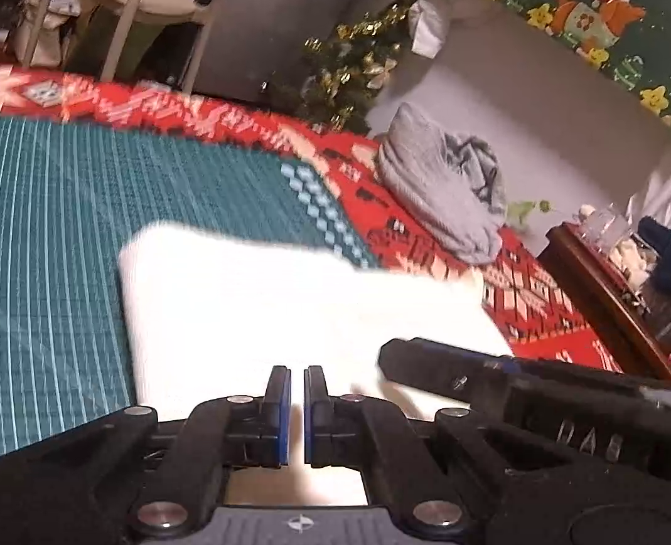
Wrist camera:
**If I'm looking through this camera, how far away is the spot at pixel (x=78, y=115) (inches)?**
12.2 inches

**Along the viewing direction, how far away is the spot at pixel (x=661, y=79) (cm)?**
81.1 centimetres

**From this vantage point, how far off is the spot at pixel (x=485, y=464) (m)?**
0.073 metres

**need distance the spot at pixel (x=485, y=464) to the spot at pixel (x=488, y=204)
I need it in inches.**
20.8 inches

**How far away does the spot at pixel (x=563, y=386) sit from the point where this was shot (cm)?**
12.8 centimetres

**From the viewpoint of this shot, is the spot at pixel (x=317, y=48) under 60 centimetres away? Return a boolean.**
false

